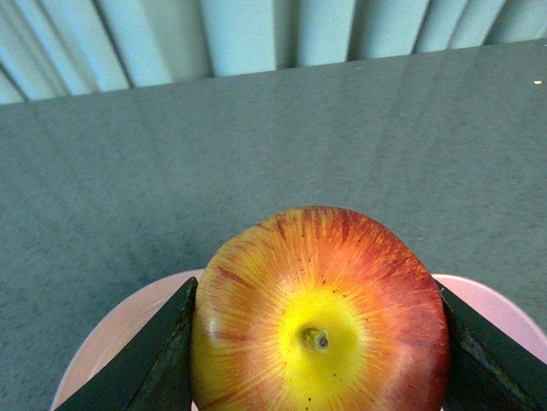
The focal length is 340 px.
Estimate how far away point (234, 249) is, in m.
0.086
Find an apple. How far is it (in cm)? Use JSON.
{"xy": [320, 314], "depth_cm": 7.8}
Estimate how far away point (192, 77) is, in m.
0.505
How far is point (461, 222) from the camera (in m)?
0.348
